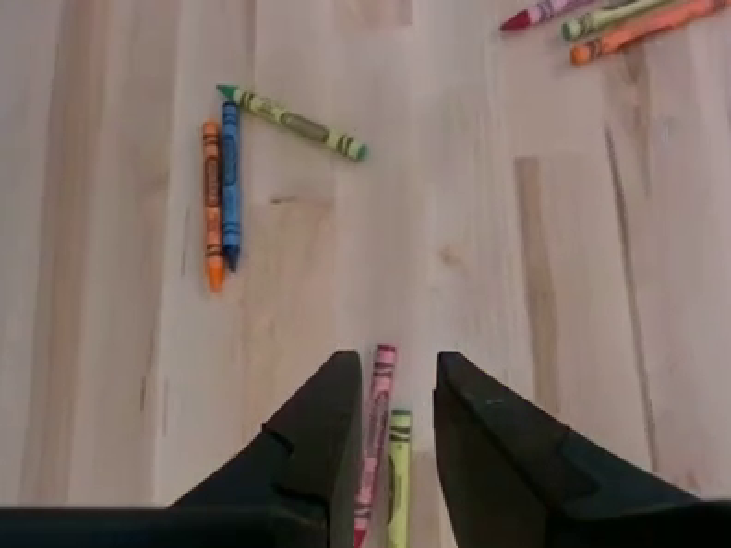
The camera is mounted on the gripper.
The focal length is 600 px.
Q: Give the 3D distance separating the point at [333, 436] and the yellow-green crayon near [399, 491]. Report lengths in millimetres. Number only.
A: 195
Q: Estimate the distance from the camera to the point at [39, 488]. Report lengths in millimetres. Number only.
A: 285
Q: The point at [135, 344] to the point at [109, 69], how far in millimetres? Number only.
A: 162
Q: Between the yellow-green crayon near [399, 491] and the point at [109, 69], which is nearer the lens?
A: yellow-green crayon near [399, 491]
Q: Where along the depth axis is the point at [224, 312], counting from the camera in millimetres? Number only.
A: 293
Q: For this image, is the camera closer to the point at [333, 436] or not, when compared with the point at [506, 301]? Return a boolean.
A: True
